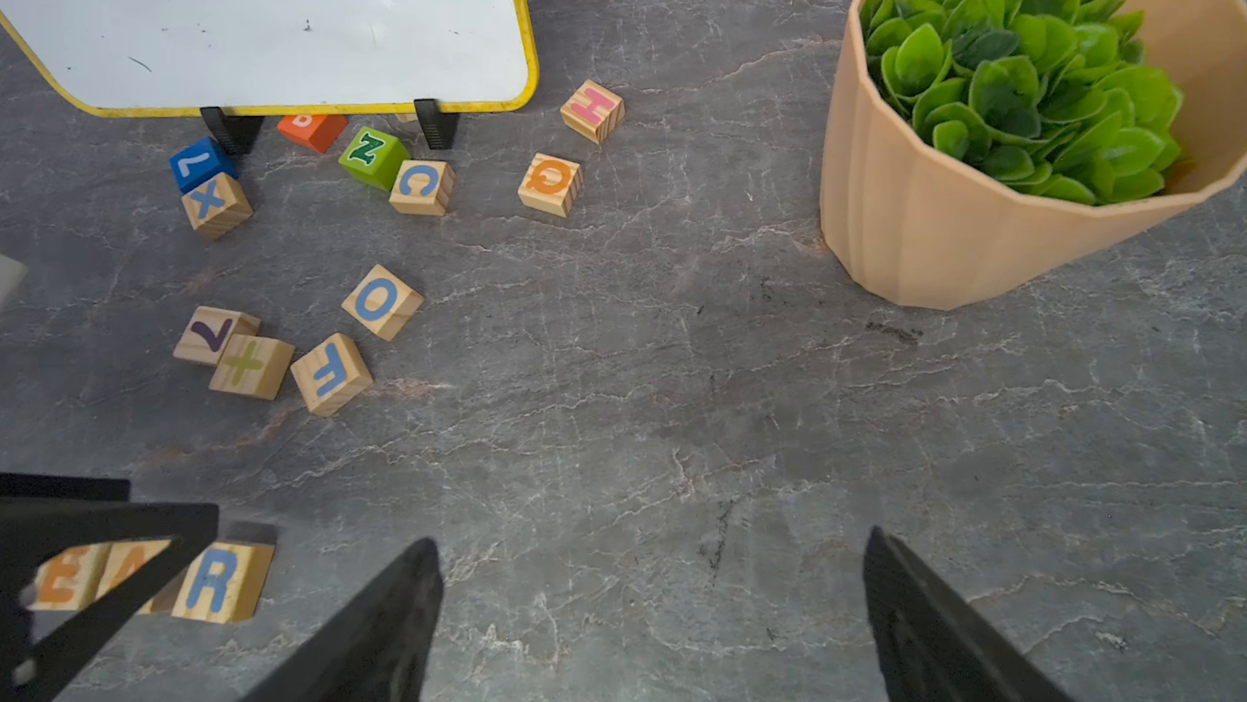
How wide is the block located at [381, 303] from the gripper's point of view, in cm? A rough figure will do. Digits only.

3

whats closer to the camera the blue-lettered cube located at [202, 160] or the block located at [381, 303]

block

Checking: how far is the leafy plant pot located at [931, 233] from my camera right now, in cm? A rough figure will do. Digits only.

19

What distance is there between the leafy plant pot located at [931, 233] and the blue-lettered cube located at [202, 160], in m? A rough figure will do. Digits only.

0.44

